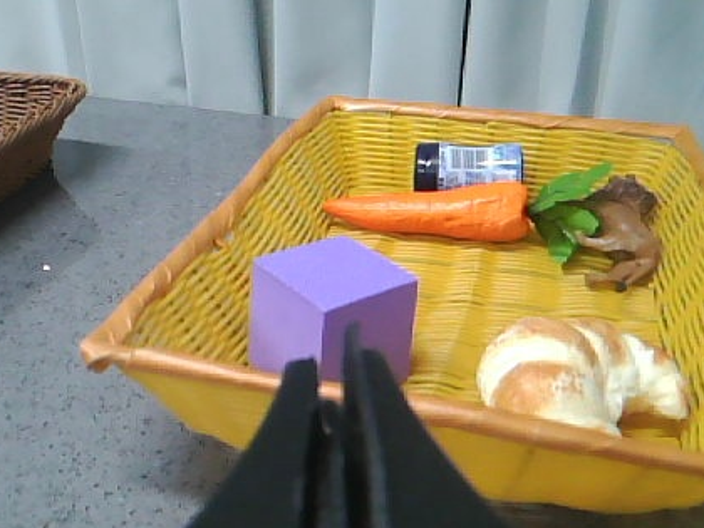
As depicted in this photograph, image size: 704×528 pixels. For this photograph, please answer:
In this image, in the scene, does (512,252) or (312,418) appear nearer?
(312,418)

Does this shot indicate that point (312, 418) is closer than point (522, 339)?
Yes

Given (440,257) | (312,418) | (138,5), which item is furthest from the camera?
(138,5)

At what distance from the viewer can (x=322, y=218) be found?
588 mm

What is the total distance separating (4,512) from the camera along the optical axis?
0.366 m

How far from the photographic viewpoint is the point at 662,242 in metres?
0.551

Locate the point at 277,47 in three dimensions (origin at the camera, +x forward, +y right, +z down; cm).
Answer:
(79.3, -7.3, -21.2)

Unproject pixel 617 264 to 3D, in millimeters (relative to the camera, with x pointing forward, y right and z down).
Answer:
(540, 170, -1)

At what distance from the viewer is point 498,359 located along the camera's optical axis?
38.2cm

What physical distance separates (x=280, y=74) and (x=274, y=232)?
326mm

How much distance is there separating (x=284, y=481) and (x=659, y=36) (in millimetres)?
713

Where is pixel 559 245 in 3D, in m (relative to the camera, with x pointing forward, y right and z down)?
(0.559, 0.138, -0.013)

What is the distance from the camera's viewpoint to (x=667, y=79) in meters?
0.727

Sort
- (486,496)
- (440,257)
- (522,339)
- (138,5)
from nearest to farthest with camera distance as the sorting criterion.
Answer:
(486,496) → (522,339) → (440,257) → (138,5)

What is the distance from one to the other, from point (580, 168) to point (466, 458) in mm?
360

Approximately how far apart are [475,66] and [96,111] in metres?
0.384

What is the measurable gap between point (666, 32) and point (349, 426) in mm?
699

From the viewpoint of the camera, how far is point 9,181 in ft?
2.029

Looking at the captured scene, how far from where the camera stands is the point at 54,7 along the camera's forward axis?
82.9cm

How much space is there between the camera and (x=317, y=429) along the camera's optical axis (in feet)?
0.312

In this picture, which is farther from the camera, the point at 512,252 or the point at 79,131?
the point at 79,131

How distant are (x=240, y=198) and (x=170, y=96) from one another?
385 mm

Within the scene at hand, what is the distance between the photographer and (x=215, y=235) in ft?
1.538
